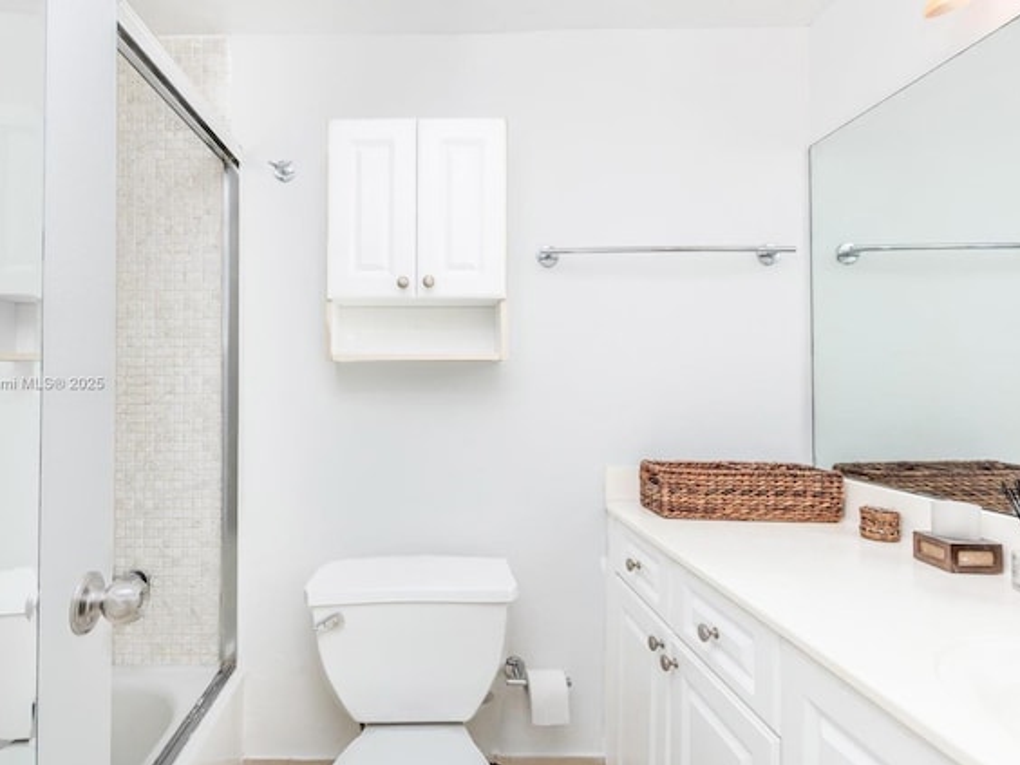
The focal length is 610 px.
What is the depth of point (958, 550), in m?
1.15
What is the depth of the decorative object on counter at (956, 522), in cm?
124.1
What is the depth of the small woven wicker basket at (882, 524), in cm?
141.5
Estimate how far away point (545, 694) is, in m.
1.72
